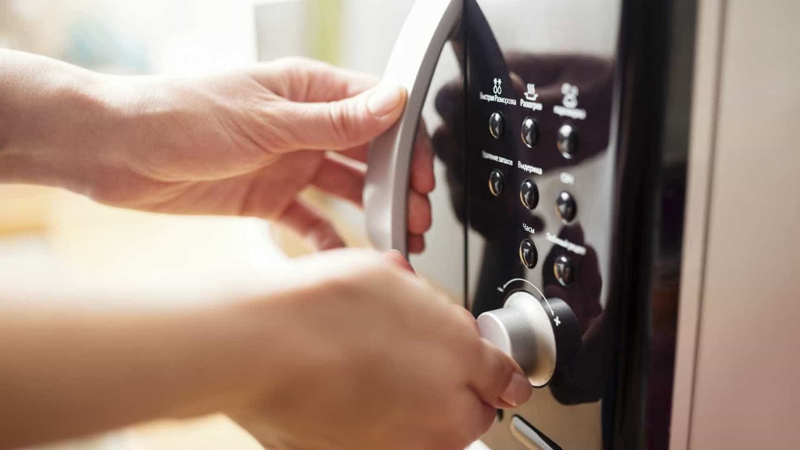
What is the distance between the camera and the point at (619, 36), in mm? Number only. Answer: 405
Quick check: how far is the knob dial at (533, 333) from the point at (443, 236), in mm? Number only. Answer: 103
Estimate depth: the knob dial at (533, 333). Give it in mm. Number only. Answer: 476
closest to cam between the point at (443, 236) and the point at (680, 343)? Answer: point at (680, 343)
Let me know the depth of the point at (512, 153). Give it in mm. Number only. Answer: 474
